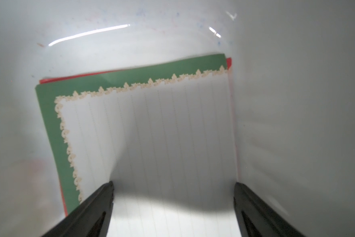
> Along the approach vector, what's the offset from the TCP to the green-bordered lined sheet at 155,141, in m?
The green-bordered lined sheet at 155,141 is 0.014 meters ahead.
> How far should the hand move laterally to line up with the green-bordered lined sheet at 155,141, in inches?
Close to 0.6 inches to the left.
